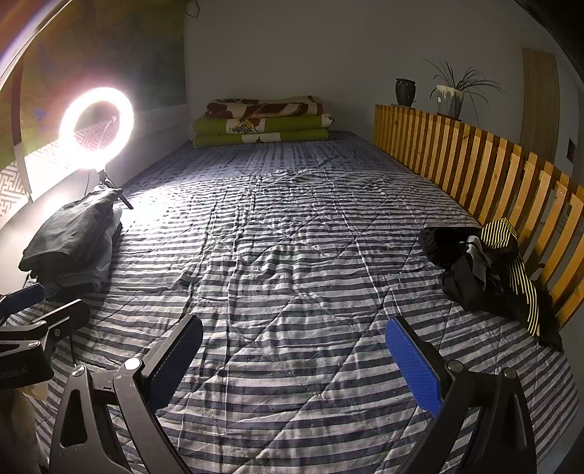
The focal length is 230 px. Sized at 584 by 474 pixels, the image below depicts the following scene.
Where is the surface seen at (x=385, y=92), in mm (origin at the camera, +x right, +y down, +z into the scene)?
(782, -1317, 1433)

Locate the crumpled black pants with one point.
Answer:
(486, 272)

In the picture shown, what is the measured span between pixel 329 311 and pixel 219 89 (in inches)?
71.27

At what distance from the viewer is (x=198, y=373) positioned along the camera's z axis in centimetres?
22.0

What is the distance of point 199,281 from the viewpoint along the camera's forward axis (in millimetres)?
346

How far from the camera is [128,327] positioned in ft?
0.86

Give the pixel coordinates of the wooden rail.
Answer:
[493,171]

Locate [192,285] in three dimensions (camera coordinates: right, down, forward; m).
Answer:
(-0.165, 0.061, 0.338)

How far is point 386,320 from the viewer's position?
0.28 meters

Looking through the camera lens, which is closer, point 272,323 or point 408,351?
point 408,351

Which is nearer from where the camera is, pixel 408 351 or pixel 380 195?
pixel 408 351

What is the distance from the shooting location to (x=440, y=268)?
1.138ft

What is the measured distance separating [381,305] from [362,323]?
0.146ft

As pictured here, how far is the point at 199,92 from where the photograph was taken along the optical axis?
134.2cm

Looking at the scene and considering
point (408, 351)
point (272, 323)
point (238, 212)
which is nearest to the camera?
point (408, 351)

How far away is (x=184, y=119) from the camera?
4.733ft

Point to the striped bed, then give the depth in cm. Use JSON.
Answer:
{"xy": [292, 256], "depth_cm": 39.6}

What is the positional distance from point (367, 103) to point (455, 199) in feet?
4.46

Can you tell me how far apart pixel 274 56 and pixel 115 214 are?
64.19 inches

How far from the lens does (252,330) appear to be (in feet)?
0.90
